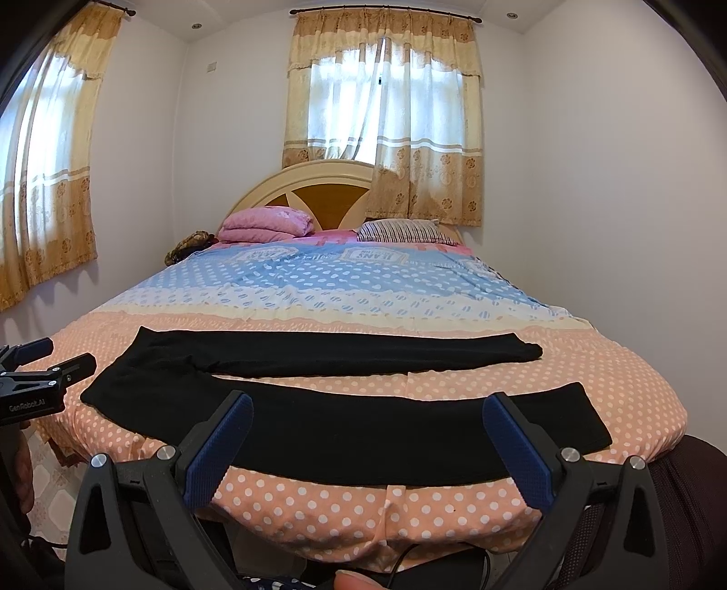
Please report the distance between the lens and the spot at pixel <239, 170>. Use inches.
73.5 inches
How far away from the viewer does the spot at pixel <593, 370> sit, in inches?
13.8 inches
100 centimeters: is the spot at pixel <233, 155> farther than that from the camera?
yes
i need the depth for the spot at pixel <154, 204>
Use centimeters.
168.8 centimeters
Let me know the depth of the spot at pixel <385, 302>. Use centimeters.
75.2 centimeters
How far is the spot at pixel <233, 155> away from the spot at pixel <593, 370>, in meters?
2.483 meters
